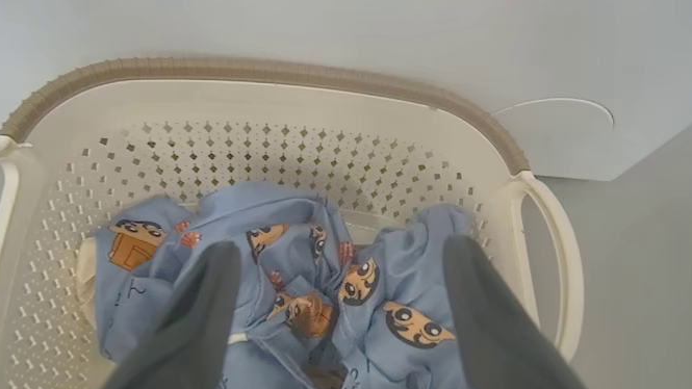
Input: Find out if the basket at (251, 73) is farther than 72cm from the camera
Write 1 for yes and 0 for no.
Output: 0
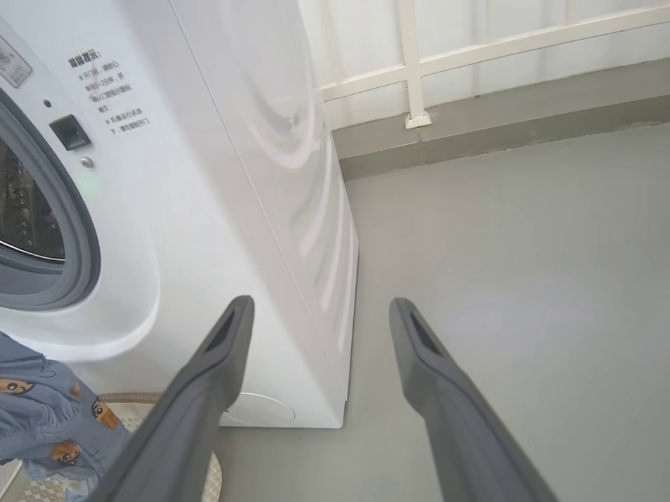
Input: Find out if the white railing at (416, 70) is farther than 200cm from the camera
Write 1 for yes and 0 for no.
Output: 0
